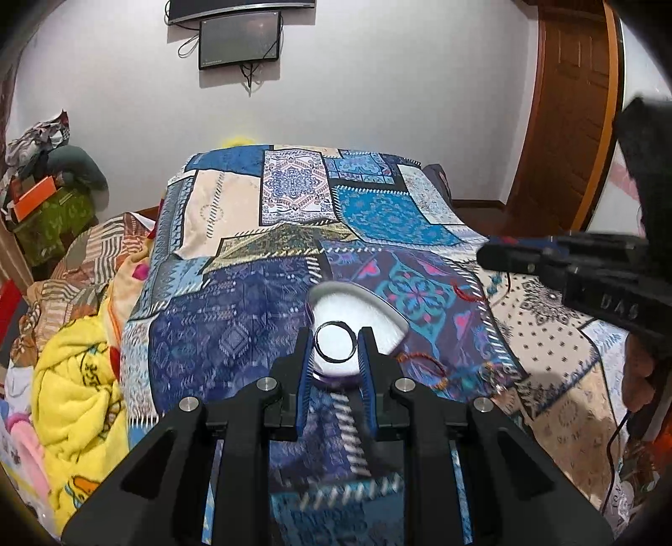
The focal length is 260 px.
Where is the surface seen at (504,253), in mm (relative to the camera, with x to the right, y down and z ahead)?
(95, -9, 125)

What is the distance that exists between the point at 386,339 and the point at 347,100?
4.536 feet

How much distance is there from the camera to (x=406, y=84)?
1.178 metres

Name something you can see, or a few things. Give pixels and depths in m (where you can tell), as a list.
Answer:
- bed (235,319): 0.237 m
- heart-shaped box (357,311)
- metal ring (335,341)

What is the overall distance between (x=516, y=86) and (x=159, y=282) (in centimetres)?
238.6

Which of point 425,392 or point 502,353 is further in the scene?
point 502,353

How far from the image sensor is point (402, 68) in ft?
3.629

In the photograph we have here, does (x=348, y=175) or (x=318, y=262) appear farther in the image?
(x=348, y=175)

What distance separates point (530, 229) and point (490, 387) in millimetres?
2019

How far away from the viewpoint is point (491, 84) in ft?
4.023

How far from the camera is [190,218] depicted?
447 mm

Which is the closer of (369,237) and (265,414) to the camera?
(265,414)

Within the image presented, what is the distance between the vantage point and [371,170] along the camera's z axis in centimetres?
69.7

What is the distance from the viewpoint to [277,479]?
5.47 inches

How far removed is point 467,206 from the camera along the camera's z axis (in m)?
1.892

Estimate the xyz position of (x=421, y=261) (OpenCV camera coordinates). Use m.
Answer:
(0.116, -0.012, 0.343)

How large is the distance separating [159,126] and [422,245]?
4.578 ft

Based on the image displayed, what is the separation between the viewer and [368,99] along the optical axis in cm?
120.7
